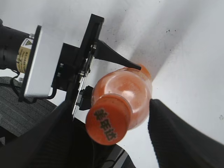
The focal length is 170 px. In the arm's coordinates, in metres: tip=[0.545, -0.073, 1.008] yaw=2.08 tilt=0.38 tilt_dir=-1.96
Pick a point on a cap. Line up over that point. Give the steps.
Cap: pixel (108, 120)
Spot straight below the gripper: (111, 113)
Offset right in the image ≈ -0.001 m
Offset up in the image ≈ -0.003 m
Image right, in the arm's axes = (cos(yaw), sin(yaw)) = (cos(2.08), sin(2.08)) = (-0.487, 0.873)
Image up, in the arm's axes = (-sin(yaw), cos(yaw)) = (-0.873, -0.487)
Move = offset right × image right + offset up × image up = -0.001 × (-0.487, 0.873) + (-0.003) × (-0.873, -0.487) = (0.003, 0.001) m
Goal = tip + move = (0.545, -0.073) + (0.003, 0.001) = (0.548, -0.072) m
Distance to move = √(0.003² + 0.001²) = 0.003 m
Already lined up (within 0.02 m)? 0.003 < 0.02, so yes
